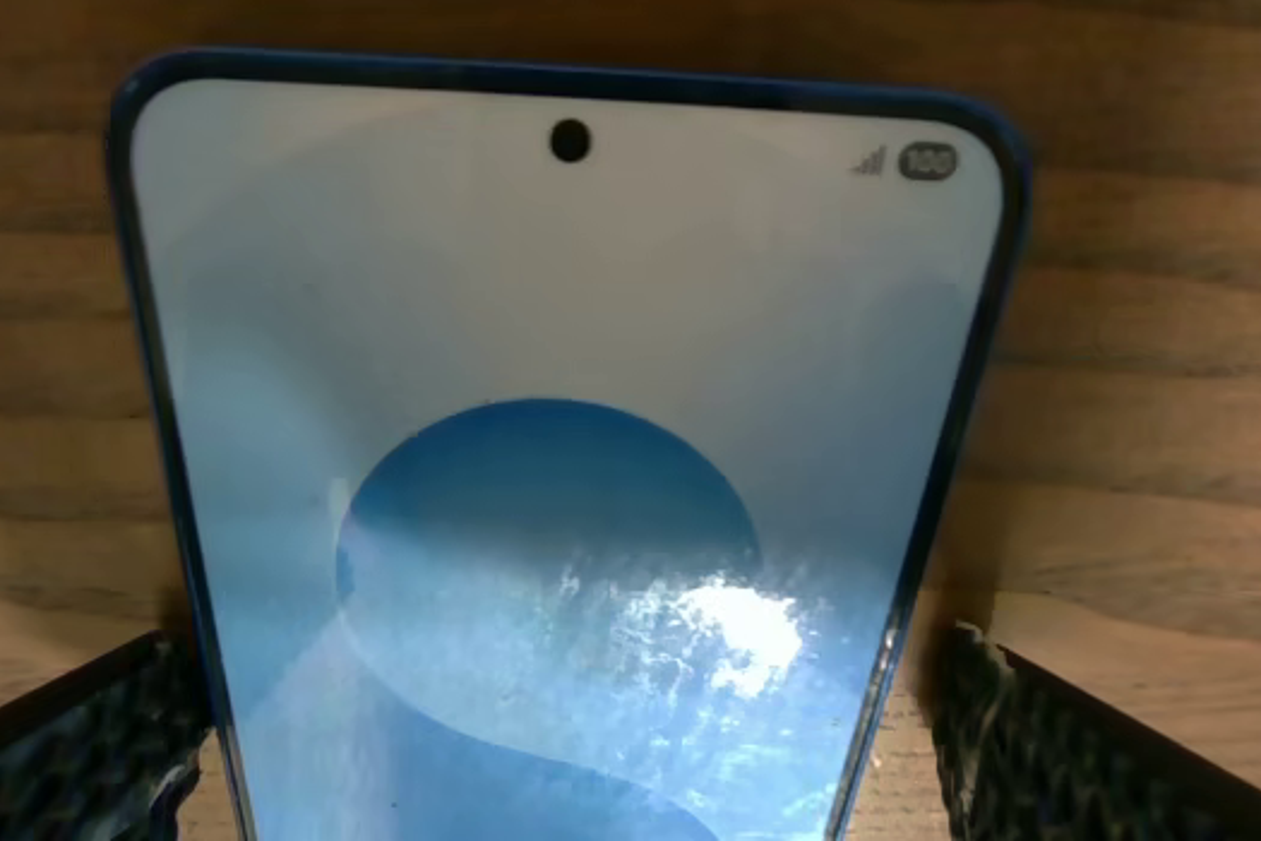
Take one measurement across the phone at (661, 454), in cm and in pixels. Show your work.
Actual span ≈ 7.6 cm
Edges: (161, 442), (951, 461)
Span in the image = √((951 − 161)² + (461 − 442)²) = 790 px
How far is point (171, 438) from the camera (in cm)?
7.3
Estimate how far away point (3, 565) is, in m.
0.089
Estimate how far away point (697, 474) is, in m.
0.075
